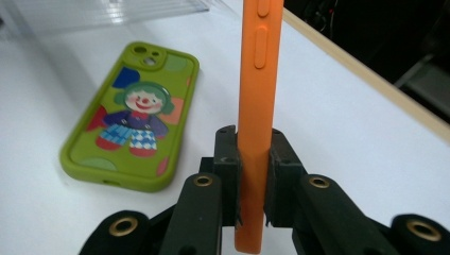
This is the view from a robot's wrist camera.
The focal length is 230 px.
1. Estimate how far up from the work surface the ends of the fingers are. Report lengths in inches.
2.9 in
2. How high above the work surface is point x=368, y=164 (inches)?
0.0 in
